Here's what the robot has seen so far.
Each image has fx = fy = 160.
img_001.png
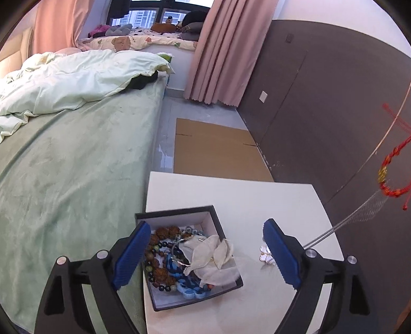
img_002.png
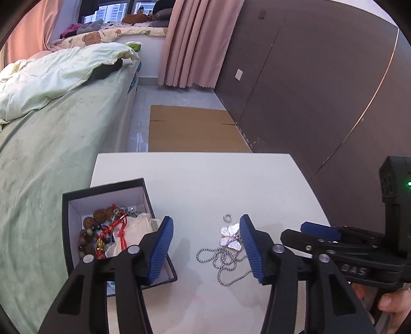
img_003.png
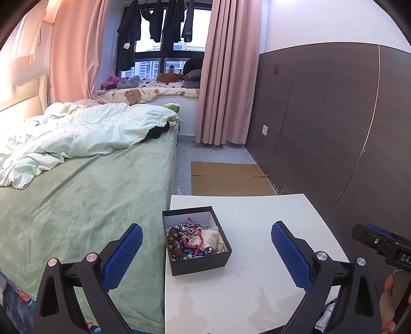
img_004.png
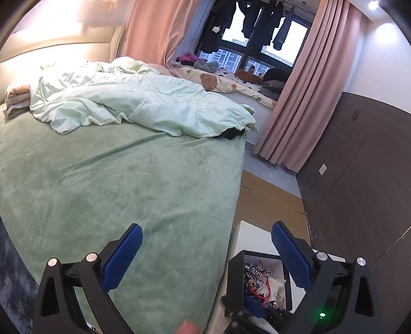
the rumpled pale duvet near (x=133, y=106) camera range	587 mm
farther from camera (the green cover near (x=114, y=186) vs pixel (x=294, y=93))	pixel (x=294, y=93)
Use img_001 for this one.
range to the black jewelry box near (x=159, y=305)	120 mm
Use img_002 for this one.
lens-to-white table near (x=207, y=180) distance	279 mm
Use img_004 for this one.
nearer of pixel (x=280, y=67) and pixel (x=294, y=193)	pixel (x=294, y=193)
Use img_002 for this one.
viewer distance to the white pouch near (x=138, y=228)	149 mm
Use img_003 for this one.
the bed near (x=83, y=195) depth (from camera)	385 mm
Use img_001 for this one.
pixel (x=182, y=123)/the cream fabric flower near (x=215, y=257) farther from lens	pixel (x=182, y=123)
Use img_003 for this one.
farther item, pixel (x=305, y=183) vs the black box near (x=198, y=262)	pixel (x=305, y=183)
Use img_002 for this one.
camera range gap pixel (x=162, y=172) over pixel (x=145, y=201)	91 mm
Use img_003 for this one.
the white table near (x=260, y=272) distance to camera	261 mm
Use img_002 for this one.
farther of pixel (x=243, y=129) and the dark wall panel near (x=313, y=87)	pixel (x=243, y=129)
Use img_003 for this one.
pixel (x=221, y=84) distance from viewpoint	1536 mm
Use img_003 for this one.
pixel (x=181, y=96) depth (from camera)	1691 mm
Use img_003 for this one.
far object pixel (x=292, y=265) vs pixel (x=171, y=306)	pixel (x=171, y=306)
